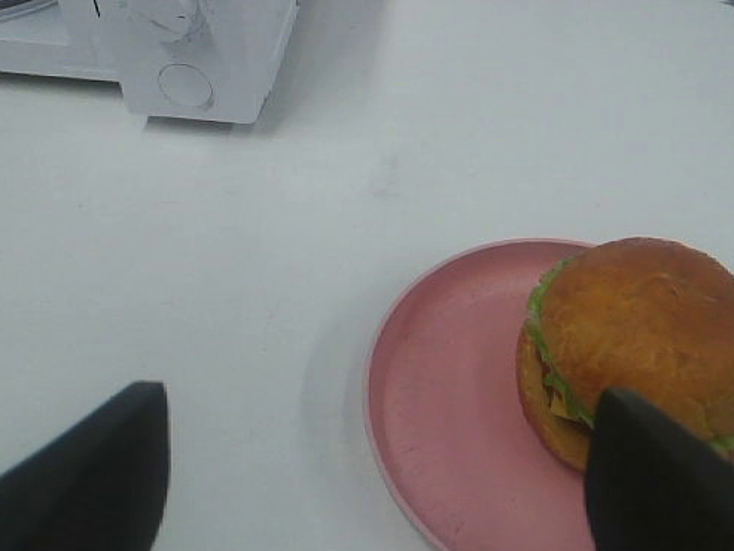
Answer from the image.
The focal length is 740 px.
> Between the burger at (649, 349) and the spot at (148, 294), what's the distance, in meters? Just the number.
0.284
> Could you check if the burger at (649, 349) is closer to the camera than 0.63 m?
yep
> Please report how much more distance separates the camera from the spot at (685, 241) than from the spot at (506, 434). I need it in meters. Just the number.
0.088
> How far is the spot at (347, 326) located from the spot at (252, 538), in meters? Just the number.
0.126
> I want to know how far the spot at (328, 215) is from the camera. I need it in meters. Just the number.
0.486
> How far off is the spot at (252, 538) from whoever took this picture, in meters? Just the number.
0.358
